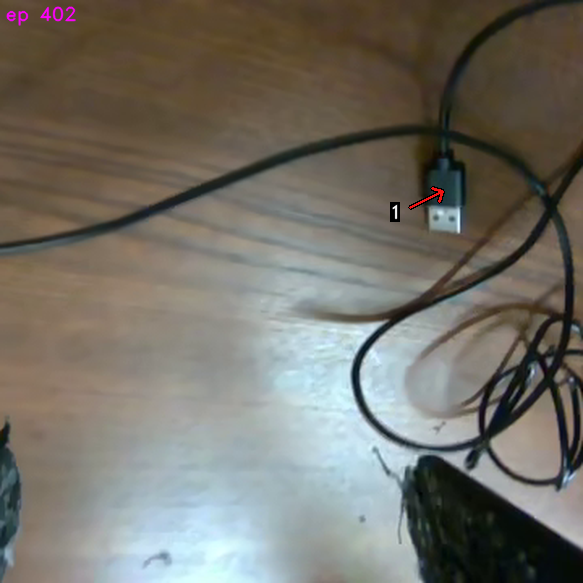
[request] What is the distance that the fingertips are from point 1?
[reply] Around 6.1 inches.
